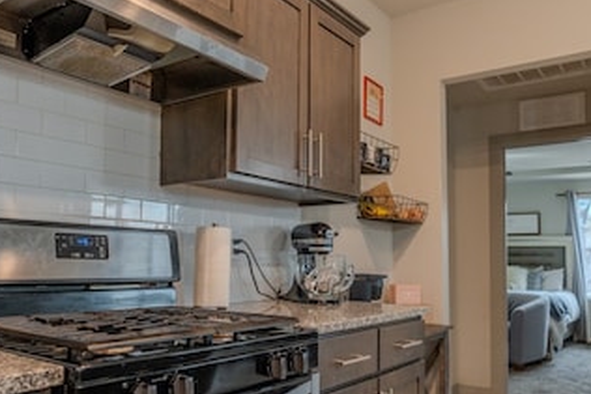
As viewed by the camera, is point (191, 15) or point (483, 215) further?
point (483, 215)

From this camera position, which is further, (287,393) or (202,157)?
(202,157)

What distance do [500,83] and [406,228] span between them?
55.2 inches

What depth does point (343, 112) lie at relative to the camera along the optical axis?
248cm

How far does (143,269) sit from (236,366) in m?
0.65

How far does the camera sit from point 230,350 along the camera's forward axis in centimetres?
120

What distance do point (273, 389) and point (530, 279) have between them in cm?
749

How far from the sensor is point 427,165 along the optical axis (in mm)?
3477

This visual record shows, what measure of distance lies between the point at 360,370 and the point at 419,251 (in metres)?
1.78

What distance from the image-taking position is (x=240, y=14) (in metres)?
1.77

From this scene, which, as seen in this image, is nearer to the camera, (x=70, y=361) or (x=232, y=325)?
(x=70, y=361)

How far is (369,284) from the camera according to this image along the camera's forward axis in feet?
9.07

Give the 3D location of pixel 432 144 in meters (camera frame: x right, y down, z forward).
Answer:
(0.83, -0.31, 3.49)

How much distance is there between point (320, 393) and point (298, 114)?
3.57 feet

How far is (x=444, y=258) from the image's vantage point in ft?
11.1

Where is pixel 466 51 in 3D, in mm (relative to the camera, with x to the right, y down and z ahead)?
(1007, -866, 3469)

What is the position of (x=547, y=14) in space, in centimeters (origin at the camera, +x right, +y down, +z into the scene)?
(137, -100, 325)

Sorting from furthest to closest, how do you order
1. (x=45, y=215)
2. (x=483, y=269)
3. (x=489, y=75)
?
(x=483, y=269) → (x=489, y=75) → (x=45, y=215)

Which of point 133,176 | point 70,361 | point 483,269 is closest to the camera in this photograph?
point 70,361

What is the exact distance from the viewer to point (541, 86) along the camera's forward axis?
428 centimetres

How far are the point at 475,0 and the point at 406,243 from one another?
59.6 inches

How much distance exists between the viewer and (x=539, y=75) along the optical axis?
13.0ft

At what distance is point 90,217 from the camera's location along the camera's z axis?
169 centimetres
